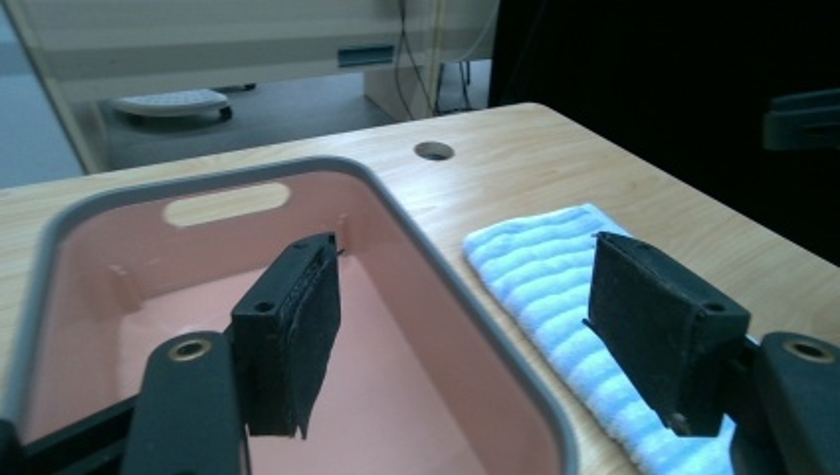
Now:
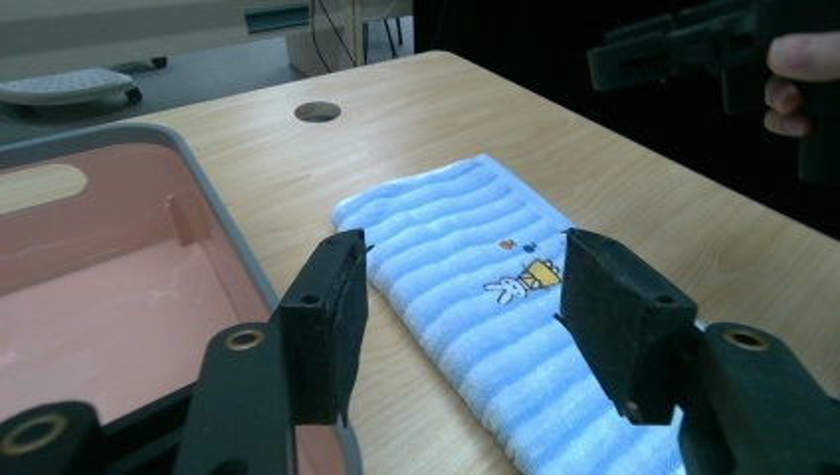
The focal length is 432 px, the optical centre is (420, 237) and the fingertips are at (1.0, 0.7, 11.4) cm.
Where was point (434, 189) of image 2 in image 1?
[549, 230]
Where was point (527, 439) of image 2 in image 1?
[652, 448]
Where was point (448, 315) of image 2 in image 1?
[576, 338]
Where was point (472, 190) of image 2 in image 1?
[581, 234]
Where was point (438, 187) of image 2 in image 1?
[552, 228]
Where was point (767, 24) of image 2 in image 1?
out of view
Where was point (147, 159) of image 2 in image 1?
[338, 184]
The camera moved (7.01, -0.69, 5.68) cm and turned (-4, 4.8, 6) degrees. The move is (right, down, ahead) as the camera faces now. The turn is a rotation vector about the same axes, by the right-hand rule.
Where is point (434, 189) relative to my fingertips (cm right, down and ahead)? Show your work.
In image 1: (549, 230)
Lens distortion: small
With the camera's turn undone = (549, 230) rotated by (4, -4.8, -6) degrees = (508, 189)
Shift in x = 508 - 434 = 74 px
Pixels from centre = 508 - 420 = 88 px
Depth = (focal length · move right - pixels from centre · move ahead) / shift = (432 · 7.01 - 88 · 5.68) / 74 = (3028.32 - 499.84) / 74 = 2528.48 / 74 = 34.2 cm
Right of the camera = (x - centre x) · depth / focal length = (434 - 420) · 34.2 / 432 = 1.1 cm
Down from the camera = (y - centre y) · depth / focal length = (189 - 237) · 34.2 / 432 = -3.8 cm
From the fingertips = (right, down, depth) - fingertips = (1.1, -3.8, 34.2) - (1.0, 0.7, 11.4) = (0.1, -4.5, 22.8) cm
Between the fingers? no
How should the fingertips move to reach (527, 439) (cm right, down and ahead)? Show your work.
In image 1: (652, 448)
Lens distortion: small
With the camera's turn undone = (652, 448) rotated by (4, -4.8, -6) degrees = (619, 383)
Shift in x = 619 - 527 = 92 px
Pixels from centre = 619 - 420 = 199 px
Depth = (focal length · move right - pixels from centre · move ahead) / shift = (432 · 7.01 - 199 · 5.68) / 92 = (3028.32 - 1130.32) / 92 = 1898 / 92 = 20.6 cm
Right of the camera = (x - centre x) · depth / focal length = (527 - 420) · 20.6 / 432 = 5.1 cm
Down from the camera = (y - centre y) · depth / focal length = (439 - 237) · 20.6 / 432 = 9.6 cm
From the fingertips = (right, down, depth) - fingertips = (5.1, 9.6, 20.6) - (1.0, 0.7, 11.4) = (4.1, 8.9, 9.2) cm
Between the fingers? no
